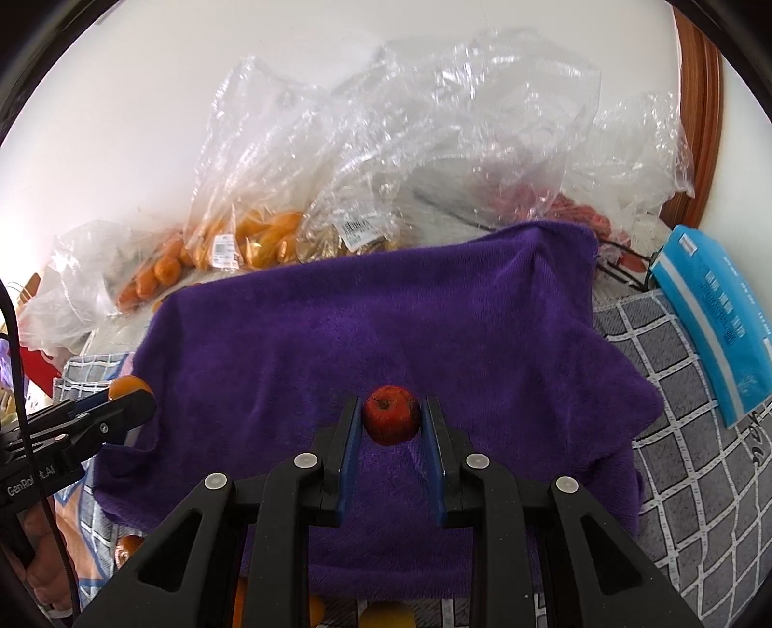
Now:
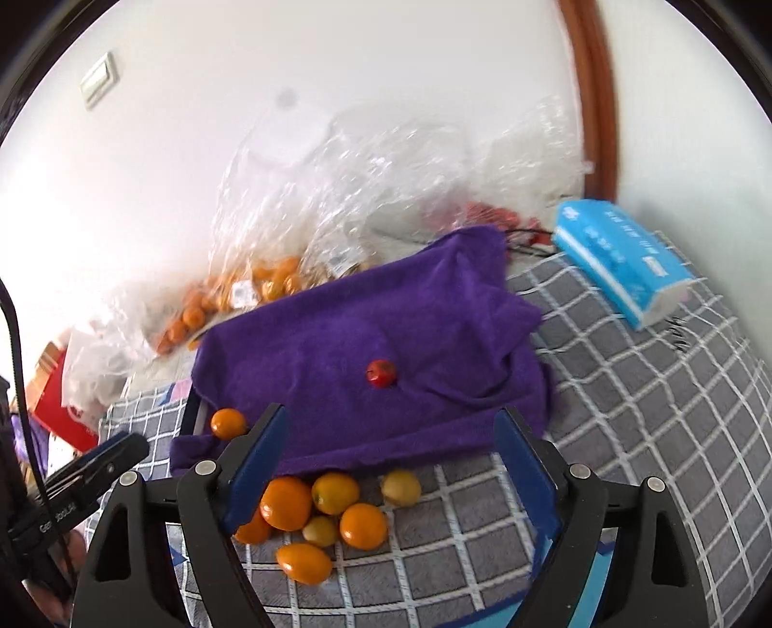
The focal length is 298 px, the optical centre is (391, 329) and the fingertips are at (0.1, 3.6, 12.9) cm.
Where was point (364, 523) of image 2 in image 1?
out of view
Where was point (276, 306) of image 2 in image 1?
[258, 277]
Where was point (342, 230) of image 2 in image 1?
[370, 184]
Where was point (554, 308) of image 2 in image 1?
[648, 372]
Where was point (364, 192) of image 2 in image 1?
[413, 135]
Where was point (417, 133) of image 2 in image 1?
[519, 60]
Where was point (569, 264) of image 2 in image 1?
[668, 311]
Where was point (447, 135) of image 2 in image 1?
[566, 78]
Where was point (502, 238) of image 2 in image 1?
[594, 250]
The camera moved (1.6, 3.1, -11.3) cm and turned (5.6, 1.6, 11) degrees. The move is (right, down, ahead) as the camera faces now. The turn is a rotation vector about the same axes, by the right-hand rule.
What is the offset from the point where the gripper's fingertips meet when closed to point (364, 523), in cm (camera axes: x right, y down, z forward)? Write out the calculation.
In image 1: out of view, so can't triangulate
Estimated depth ≈ 16.1 cm
Right of the camera ≈ -1.7 cm
Down from the camera ≈ 12.4 cm
From the fingertips = (right, down, depth) − fingertips = (-1.7, 12.4, 16.1) − (0.1, 3.6, 12.9) = (-1.8, 8.8, 3.2) cm
Would closing now pinch that exact spot? no
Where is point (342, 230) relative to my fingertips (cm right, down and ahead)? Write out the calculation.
In image 1: (370, 184)
Lens distortion: small
Corrected for the turn = (370, 184) rotated by (-5.6, -1.6, -11) degrees = (339, 225)
Shift in y = 225 − 230 = -5 px, too small to triangulate
Estimated depth ≈ 33.9 cm
Right of the camera ≈ -5.9 cm
Down from the camera ≈ -11.8 cm
From the fingertips = (right, down, depth) − fingertips = (-5.9, -11.8, 33.9) − (0.1, 3.6, 12.9) = (-6.0, -15.4, 21.0) cm
Would closing now pinch that exact spot? no
